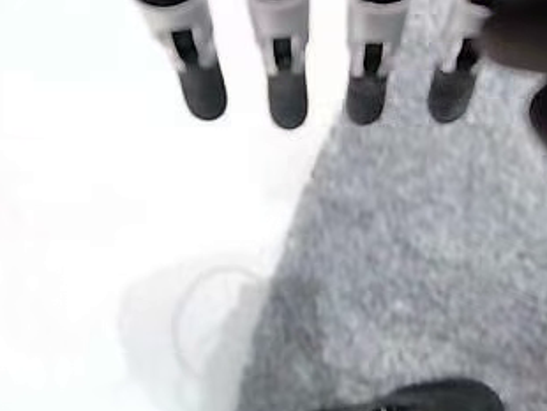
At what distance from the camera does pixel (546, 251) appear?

21.8in

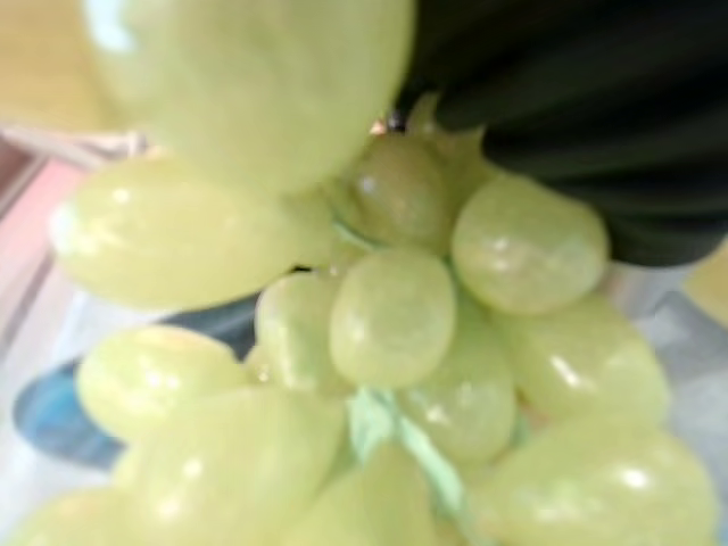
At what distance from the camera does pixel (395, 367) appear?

3.2in

